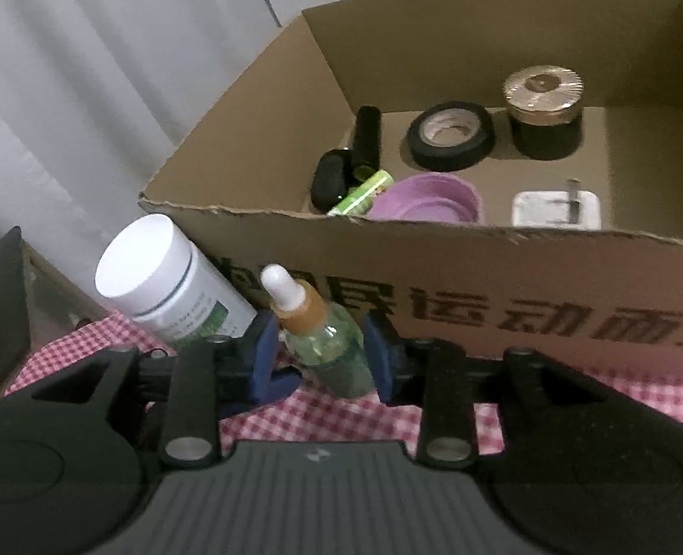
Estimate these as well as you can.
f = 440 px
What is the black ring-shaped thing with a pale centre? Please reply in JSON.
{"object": "roll of black tape"}

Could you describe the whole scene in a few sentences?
A dark two-fingered gripper is in the foreground, with its fingertips on either side of a greenish bottle on a red and white checkered cloth. A white tub leans nearby, and behind them is an open cardboard box printed with dark Chinese characters. Inside the box are a roll of tape, a pinkish-purple round item, a jar with a gold lid and a few other small things, and there is pale draped fabric in the background.

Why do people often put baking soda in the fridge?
To absorb odours.

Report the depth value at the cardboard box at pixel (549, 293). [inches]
5.7 inches.

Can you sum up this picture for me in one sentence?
A robotic gripper reaches toward a small dropper bottle beside a white container, in front of an open cardboard box holding assorted small items.

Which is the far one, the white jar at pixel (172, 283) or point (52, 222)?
Point (52, 222).

